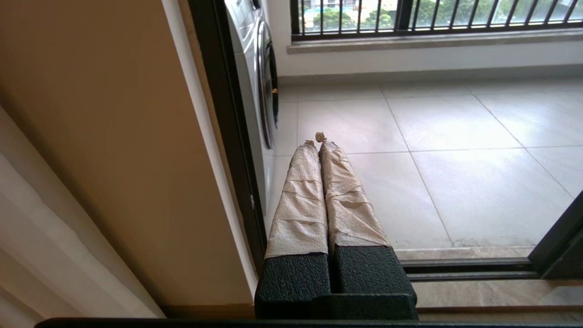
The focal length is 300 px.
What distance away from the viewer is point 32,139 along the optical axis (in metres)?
0.481

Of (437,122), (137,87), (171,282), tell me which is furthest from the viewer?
(437,122)

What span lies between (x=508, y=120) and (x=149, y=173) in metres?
1.935

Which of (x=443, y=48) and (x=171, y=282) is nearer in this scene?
(x=171, y=282)

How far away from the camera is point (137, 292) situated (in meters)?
0.702

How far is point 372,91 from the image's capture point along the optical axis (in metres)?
2.057

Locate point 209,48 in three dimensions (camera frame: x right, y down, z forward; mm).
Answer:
(-136, -188, 471)

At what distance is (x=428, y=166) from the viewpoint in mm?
1463

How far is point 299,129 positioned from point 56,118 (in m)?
1.367

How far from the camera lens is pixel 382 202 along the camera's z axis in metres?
1.300

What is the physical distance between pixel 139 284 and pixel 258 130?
1.774 ft

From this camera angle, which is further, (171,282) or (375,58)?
(375,58)

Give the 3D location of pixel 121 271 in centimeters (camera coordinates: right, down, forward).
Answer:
(-38.3, 23.2, 64.6)

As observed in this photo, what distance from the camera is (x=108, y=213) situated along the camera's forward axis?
598 mm

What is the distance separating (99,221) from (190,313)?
0.461m

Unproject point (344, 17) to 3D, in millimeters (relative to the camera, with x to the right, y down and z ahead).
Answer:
(330, -1012, 2003)

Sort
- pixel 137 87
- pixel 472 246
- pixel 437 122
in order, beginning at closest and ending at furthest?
pixel 137 87 < pixel 472 246 < pixel 437 122

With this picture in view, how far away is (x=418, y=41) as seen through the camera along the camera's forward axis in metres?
1.970

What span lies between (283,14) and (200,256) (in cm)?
169.7

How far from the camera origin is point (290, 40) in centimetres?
200.4

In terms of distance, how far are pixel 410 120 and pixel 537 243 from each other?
3.092ft

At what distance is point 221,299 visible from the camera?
0.871 m

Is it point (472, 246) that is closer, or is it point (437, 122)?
point (472, 246)
